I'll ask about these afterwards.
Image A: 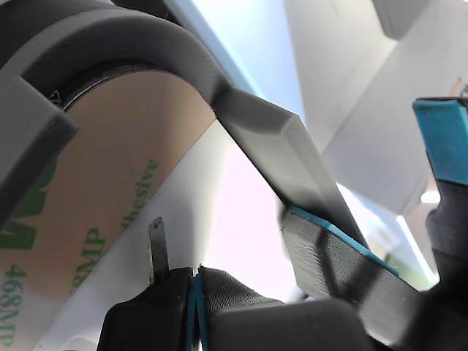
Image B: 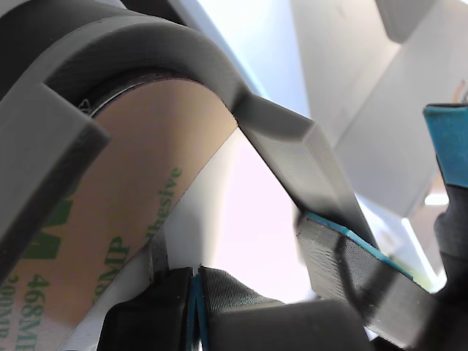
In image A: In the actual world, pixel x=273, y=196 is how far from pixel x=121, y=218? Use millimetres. 51mm
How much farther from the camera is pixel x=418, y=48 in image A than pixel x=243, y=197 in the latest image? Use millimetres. 213mm
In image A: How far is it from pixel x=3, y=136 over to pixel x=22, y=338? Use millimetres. 53mm
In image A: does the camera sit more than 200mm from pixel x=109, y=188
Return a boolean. False
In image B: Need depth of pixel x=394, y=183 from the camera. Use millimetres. 317mm
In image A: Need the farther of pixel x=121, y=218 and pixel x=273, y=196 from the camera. Pixel x=273, y=196
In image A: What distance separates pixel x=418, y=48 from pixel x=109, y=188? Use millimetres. 309mm
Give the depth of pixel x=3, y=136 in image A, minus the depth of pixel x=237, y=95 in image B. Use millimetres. -46mm
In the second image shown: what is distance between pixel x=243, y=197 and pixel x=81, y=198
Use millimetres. 49mm
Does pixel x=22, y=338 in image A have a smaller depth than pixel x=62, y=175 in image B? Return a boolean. False
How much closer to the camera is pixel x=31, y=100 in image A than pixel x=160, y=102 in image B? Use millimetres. 22mm
